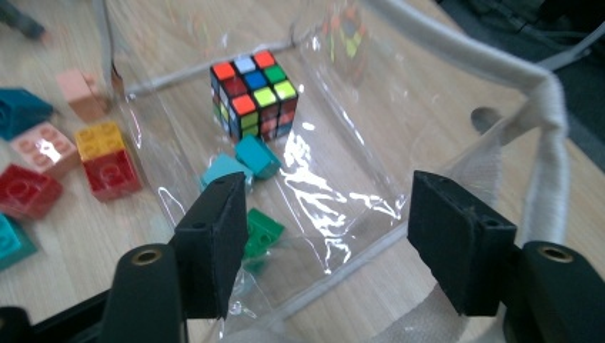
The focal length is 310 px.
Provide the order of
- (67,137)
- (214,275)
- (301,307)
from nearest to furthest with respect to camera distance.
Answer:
(214,275), (301,307), (67,137)

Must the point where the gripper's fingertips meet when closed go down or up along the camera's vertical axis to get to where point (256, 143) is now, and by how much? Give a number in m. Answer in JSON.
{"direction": "up", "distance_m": 0.030}

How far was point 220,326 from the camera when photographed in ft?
0.743

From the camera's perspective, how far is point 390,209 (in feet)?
0.961

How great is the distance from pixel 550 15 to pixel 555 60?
14.15 inches

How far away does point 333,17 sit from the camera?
0.394 m

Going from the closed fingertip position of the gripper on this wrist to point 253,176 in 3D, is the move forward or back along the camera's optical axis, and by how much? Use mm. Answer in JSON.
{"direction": "forward", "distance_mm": 143}

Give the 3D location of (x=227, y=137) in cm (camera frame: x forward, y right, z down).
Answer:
(29.3, -7.0, -3.2)

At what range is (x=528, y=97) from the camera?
0.327 feet

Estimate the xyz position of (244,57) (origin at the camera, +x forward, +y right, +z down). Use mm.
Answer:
(264, -49, -97)

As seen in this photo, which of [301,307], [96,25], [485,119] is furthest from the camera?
[485,119]

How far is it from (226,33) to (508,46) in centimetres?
167.0

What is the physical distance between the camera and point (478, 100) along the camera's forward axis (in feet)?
1.247

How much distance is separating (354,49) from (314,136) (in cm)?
14.1

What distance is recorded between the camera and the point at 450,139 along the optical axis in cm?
34.5

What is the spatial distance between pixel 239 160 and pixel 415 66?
26.0 cm

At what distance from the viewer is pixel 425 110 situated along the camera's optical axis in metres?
0.357

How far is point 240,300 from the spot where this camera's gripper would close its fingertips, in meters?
0.164

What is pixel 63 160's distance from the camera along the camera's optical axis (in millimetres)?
241

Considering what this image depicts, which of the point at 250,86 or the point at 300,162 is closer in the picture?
the point at 250,86

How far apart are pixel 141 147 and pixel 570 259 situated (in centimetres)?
29.0

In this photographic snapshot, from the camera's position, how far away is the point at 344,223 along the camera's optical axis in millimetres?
278

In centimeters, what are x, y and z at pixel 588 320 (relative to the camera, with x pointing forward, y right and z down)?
(4.8, 4.5, 2.3)

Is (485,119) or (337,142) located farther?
(485,119)

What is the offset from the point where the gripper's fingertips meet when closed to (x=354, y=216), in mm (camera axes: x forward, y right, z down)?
(170, 39, 34)

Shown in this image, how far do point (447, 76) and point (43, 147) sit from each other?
0.423 m

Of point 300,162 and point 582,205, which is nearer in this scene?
point 300,162
